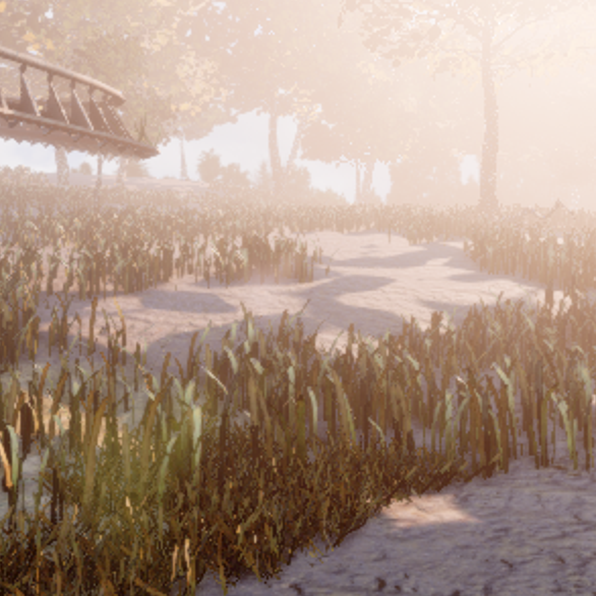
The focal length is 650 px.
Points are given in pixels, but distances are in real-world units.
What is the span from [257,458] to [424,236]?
76.8 ft

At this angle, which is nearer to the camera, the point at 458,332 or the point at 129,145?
the point at 458,332

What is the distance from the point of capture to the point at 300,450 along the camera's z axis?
713 cm

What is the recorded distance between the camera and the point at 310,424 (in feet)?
31.1

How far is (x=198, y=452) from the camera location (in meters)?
6.69

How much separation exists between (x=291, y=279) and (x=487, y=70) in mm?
20612

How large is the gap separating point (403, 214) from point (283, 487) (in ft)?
96.3

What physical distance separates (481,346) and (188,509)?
8.58 metres

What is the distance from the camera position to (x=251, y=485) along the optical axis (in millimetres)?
6560

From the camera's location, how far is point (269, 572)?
17.6 ft

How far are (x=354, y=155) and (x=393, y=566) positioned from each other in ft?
215

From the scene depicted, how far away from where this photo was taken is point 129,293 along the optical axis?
57.3ft

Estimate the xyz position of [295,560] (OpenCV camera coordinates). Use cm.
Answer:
(2, 195, 554)

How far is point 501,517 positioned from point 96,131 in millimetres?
15341

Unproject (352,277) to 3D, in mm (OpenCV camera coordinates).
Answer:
(1711, -763, 19723)

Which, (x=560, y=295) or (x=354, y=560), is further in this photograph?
(x=560, y=295)

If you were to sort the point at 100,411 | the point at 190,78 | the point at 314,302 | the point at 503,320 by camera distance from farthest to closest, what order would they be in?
1. the point at 190,78
2. the point at 314,302
3. the point at 503,320
4. the point at 100,411

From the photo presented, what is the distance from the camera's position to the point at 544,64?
3593cm

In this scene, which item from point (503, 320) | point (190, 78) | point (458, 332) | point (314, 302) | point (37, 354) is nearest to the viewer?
point (37, 354)

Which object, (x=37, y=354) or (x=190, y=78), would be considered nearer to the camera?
(x=37, y=354)

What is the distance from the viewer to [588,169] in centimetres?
5258

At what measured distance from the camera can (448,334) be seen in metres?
13.8

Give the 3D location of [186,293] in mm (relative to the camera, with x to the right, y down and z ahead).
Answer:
(-2834, -275, 17407)
